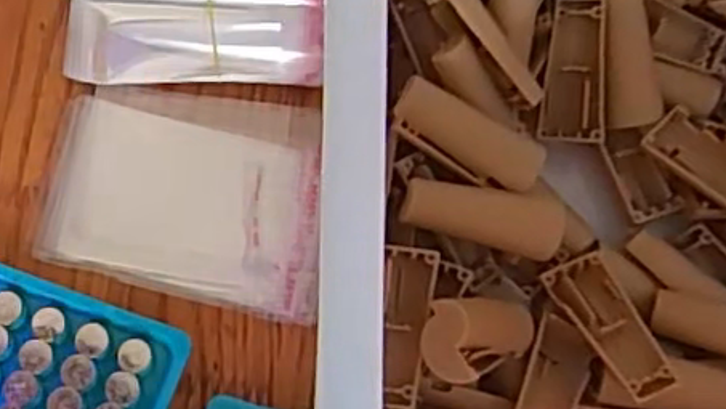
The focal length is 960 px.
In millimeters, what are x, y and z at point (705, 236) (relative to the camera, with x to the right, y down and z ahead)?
(114, 11, 354)

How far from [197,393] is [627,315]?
0.476 feet

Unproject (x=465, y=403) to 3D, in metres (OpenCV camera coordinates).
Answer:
(0.032, 0.065, 0.324)

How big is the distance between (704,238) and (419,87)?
115mm

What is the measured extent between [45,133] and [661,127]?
0.718 feet

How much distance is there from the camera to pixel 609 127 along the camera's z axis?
1.163ft

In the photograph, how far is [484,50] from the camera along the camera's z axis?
325mm

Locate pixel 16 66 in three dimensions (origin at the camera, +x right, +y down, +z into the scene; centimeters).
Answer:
(-13.1, -5.2, 34.7)

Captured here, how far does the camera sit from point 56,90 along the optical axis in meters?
0.346

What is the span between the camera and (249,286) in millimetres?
342

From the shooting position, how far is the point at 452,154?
32.0 cm

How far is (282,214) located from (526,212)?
85 mm

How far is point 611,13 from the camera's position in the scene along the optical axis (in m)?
0.348

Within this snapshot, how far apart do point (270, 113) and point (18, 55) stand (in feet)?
0.323

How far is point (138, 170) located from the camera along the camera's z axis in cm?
34.5

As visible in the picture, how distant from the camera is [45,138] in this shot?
0.341m

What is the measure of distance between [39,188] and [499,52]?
0.549 feet

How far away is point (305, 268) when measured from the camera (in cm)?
34.7
